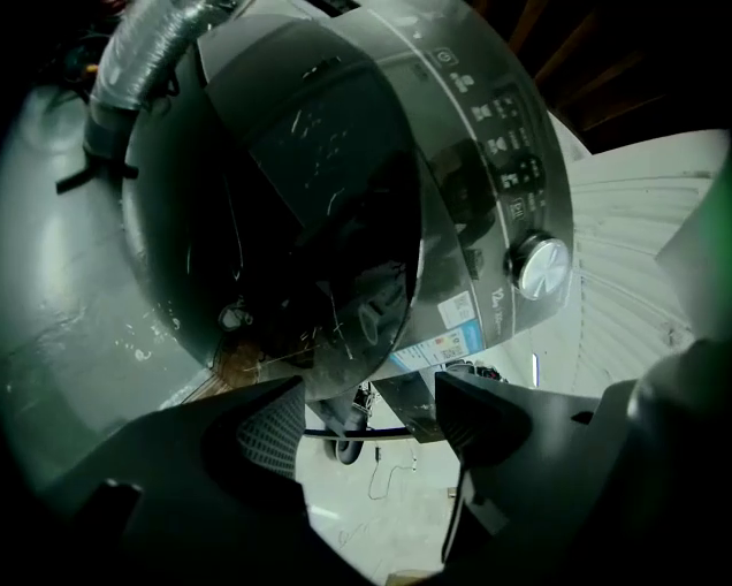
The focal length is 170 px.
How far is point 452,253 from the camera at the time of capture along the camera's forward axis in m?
0.135

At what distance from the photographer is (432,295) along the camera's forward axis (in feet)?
0.515

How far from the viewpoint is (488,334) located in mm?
180

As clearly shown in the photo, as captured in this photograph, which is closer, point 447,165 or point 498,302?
point 447,165

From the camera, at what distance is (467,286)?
0.148 metres

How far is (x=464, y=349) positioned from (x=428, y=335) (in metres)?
0.061

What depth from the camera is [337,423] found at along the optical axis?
0.705 meters

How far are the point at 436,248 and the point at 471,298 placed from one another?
65mm

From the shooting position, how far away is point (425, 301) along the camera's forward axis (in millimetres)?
161

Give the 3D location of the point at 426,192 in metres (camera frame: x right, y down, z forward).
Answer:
(0.045, -0.075, 0.115)

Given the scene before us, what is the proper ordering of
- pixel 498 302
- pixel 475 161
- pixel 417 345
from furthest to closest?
pixel 417 345
pixel 498 302
pixel 475 161

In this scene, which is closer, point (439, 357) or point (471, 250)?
point (471, 250)

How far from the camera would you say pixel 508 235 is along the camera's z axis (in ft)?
0.391

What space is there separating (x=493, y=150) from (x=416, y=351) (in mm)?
212

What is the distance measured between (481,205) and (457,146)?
0.048 meters

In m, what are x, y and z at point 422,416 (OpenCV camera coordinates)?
(0.181, 0.396, 0.474)

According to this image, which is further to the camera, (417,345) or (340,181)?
(417,345)

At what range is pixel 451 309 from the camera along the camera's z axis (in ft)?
0.532

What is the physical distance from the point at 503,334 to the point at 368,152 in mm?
240

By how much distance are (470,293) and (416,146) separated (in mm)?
133

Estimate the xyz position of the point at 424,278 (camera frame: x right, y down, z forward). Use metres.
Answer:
(0.052, -0.013, 0.149)

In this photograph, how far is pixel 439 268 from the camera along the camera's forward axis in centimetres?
14.3

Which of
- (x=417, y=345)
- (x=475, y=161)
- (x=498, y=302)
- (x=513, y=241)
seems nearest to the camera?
(x=475, y=161)
